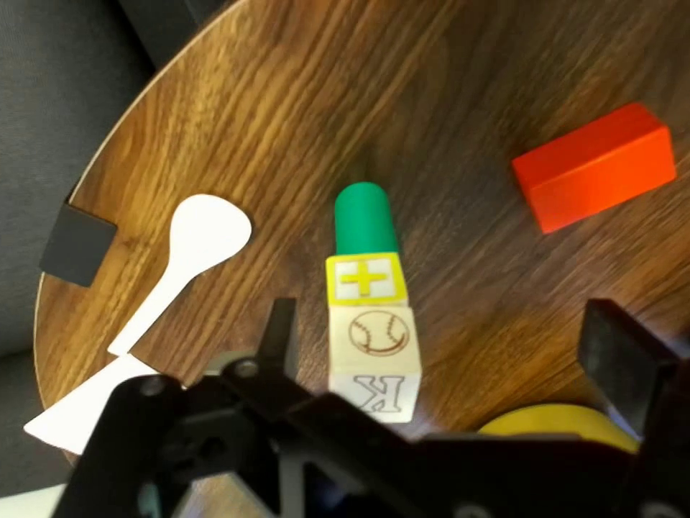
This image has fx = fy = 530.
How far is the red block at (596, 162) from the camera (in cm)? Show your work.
Physical size ≈ 3.8 cm
Endpoints: (580, 128), (616, 204)
Apparent size = √((616 - 580)² + (204 - 128)²) = 84 px
Distance = focal length · physical size / apparent size = 530 · 3.8 / 84 = 24.0 cm
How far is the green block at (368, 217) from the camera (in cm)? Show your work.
Physical size ≈ 2.7 cm
Endpoints: (335, 219), (391, 217)
Apparent size = √((391 - 335)² + (219 - 217)²) = 56 px
Distance = focal length · physical size / apparent size = 530 · 2.7 / 56 = 25.6 cm
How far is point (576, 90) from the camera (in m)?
0.236
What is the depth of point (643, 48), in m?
0.225
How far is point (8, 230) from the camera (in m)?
1.014
